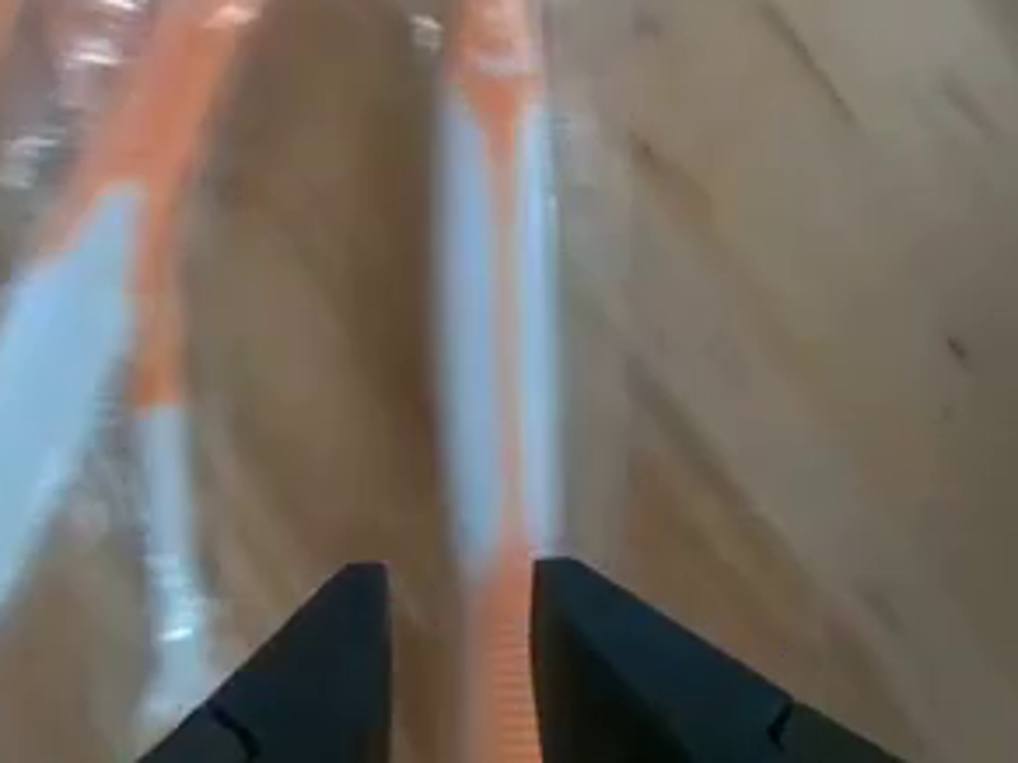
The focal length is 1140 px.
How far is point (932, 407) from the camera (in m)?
0.140
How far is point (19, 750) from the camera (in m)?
0.139
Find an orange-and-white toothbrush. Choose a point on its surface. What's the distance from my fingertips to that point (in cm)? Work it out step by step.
Where the fingertips would meet: pixel (478, 598), depth ≈ 10.9 cm
Orange-and-white toothbrush: pixel (498, 190), depth ≈ 13.9 cm
Ahead = object depth - fingertip depth = 13.9 - 10.9 = 3.0 cm
Right of the fingertips ≈ 0.5 cm
Down from the fingertips ≈ -4.5 cm
Total distance = √(ahead² + right² + down²) = √(3.0² + 0.5² + (-4.5)²) = 5.4 cm
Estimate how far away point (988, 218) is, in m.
0.139
